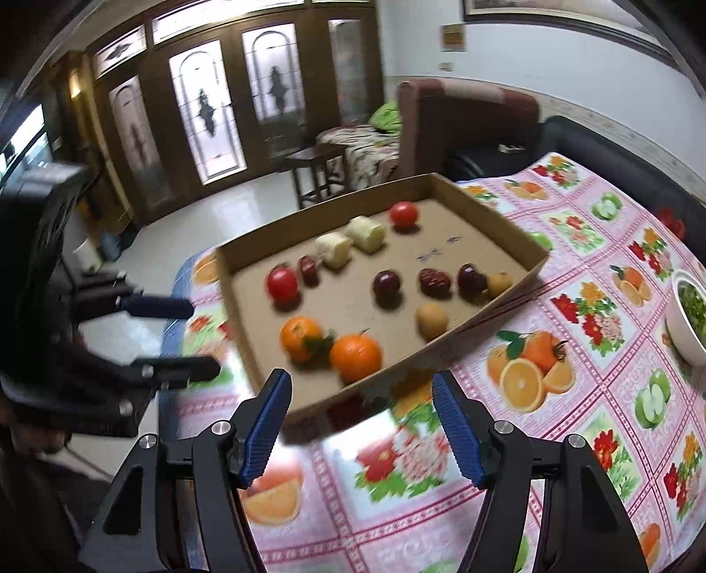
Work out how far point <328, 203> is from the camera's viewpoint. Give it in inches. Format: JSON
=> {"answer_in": 12.1}
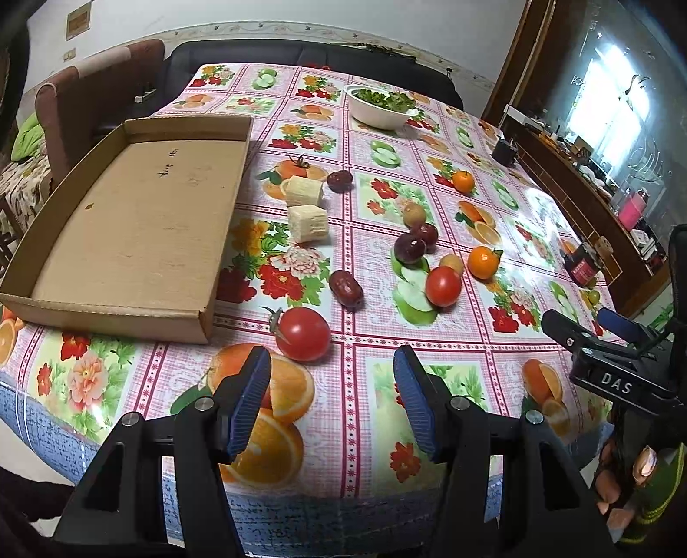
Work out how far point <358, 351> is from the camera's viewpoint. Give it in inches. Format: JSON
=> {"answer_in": 7.0}
